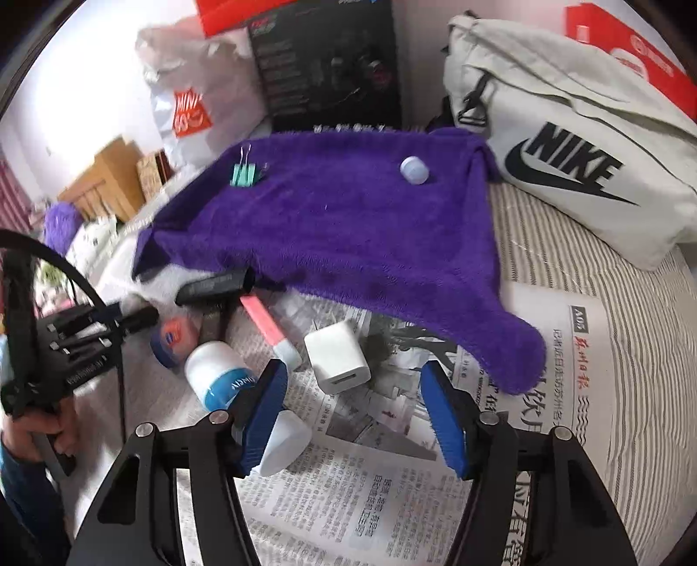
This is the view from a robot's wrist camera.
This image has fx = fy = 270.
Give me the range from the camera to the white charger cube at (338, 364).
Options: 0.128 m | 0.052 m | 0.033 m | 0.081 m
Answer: 0.128 m
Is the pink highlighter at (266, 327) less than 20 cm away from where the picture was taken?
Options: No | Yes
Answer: Yes
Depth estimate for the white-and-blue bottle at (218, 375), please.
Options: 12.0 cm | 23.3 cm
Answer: 12.0 cm
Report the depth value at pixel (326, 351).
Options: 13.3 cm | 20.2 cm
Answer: 13.3 cm
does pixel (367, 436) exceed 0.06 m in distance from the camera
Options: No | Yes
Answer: Yes
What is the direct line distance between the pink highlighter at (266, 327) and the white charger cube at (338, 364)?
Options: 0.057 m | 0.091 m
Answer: 0.057 m
